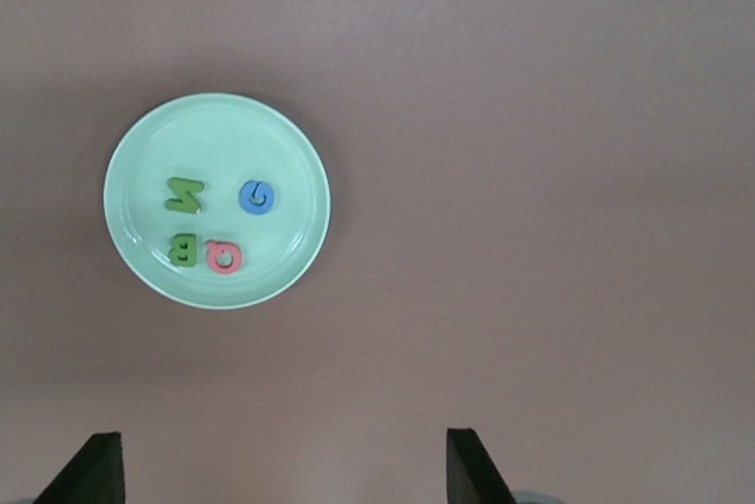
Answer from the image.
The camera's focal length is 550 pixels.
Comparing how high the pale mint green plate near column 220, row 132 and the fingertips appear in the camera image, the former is higher.
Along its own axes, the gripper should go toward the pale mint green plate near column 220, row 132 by 0.07 meters left and 0.12 meters up.
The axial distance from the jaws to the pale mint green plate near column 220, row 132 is 0.34 meters.
